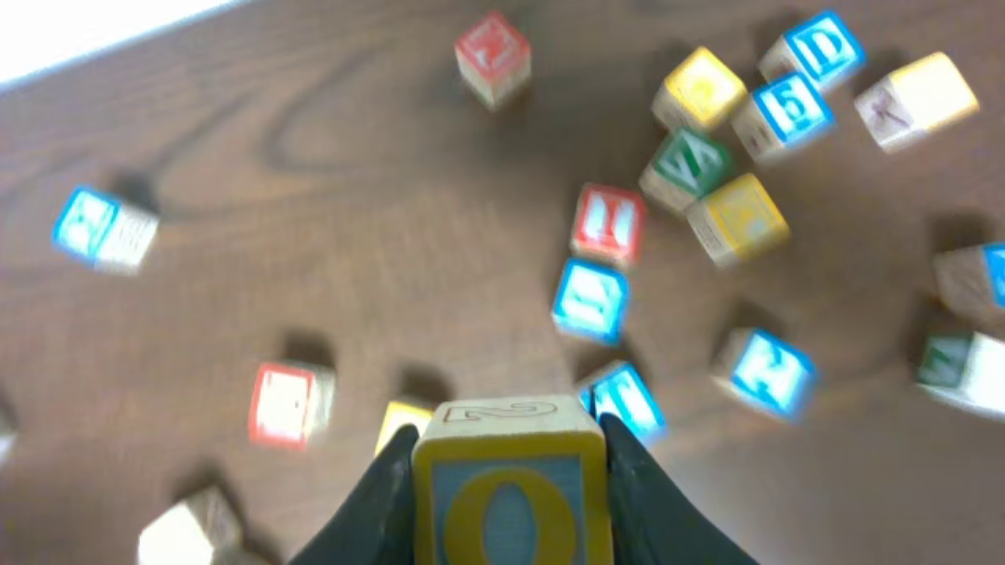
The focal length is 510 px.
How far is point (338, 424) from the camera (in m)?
0.281
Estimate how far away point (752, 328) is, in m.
0.276
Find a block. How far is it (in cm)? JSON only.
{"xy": [507, 455], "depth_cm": 7.6}
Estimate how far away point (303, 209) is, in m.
0.297
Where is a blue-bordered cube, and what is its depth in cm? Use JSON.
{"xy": [591, 300], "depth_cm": 25.1}
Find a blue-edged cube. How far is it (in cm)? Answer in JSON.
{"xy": [818, 49], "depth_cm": 26.2}
